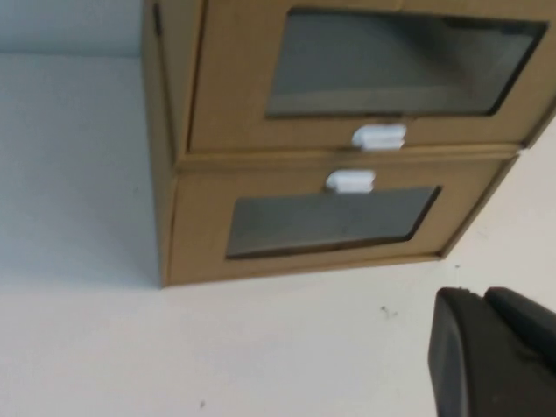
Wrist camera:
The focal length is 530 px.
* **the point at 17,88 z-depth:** 60.5 centimetres
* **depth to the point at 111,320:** 43.6 centimetres
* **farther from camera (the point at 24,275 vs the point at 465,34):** The point at 24,275
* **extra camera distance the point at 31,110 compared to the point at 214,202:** 18.6 centimetres
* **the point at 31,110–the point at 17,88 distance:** 4.1 centimetres
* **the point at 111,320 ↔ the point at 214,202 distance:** 13.5 centimetres
